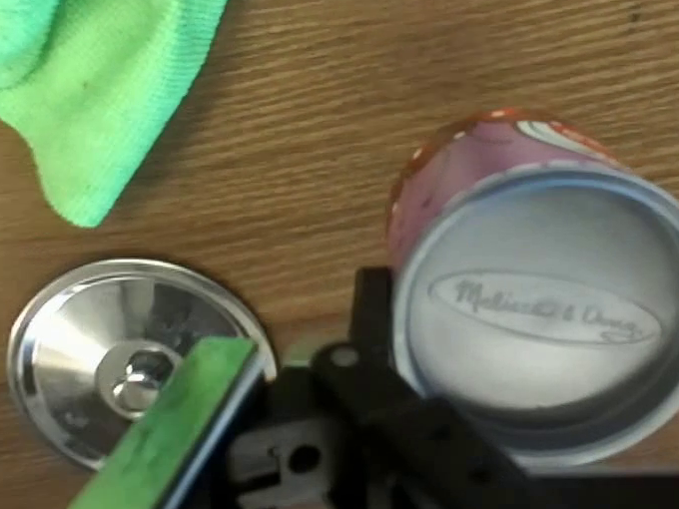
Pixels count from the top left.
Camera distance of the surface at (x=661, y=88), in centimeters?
22.8 cm
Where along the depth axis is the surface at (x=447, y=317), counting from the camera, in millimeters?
154 mm
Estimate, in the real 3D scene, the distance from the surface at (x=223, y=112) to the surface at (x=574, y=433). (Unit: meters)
0.151 m
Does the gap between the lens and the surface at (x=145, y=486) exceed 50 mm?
yes
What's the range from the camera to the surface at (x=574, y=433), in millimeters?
157 mm
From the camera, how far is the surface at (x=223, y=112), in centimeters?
24.4 cm
